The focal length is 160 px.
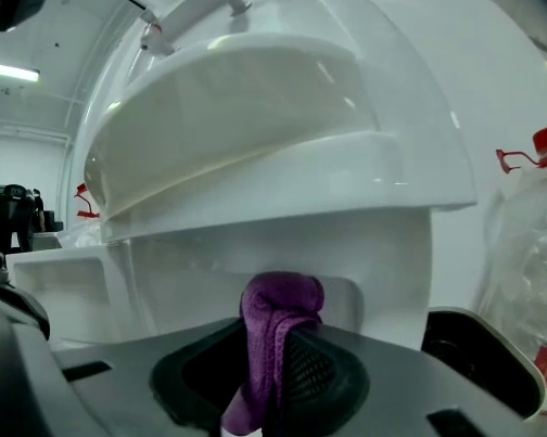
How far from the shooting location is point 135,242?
0.16 meters

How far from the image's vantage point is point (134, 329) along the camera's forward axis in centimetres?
14.4

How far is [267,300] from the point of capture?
0.09m

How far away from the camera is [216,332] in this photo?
6.8 cm

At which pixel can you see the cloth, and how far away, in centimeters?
[271, 320], 8.2 centimeters

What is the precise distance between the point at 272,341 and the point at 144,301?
183mm

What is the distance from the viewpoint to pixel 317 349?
0.06 metres

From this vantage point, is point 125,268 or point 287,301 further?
point 125,268

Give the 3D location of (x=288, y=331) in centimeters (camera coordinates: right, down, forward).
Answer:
(0.8, 6.0, 7.5)

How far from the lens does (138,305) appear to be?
153 millimetres

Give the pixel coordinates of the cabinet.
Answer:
[384, 259]

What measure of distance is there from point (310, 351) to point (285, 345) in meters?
0.02

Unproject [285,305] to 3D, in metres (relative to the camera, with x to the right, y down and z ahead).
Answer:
(0.008, 0.051, 0.088)

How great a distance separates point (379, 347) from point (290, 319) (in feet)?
0.15

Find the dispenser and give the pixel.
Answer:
(276, 114)

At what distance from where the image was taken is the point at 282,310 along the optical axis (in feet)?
0.28

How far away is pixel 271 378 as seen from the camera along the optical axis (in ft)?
0.24
